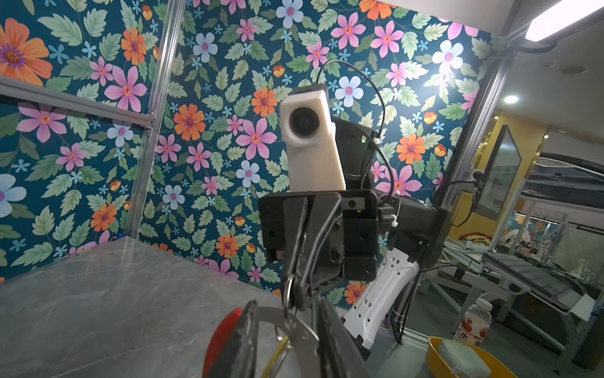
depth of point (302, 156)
roughly 178 mm

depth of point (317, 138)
roughly 154 mm

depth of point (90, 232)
roughly 658 mm

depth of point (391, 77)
roughly 668 mm

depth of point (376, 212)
roughly 175 mm

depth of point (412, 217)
roughly 358 mm

